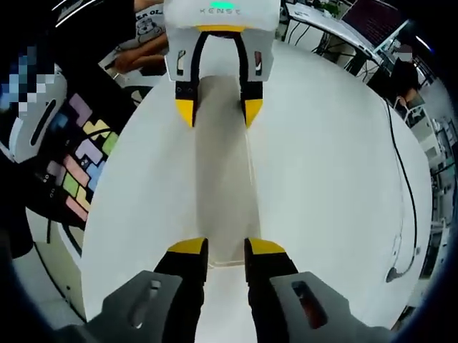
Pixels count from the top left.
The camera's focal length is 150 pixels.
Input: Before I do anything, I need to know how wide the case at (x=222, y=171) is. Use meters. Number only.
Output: 0.052
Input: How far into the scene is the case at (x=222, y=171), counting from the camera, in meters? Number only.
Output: 0.136
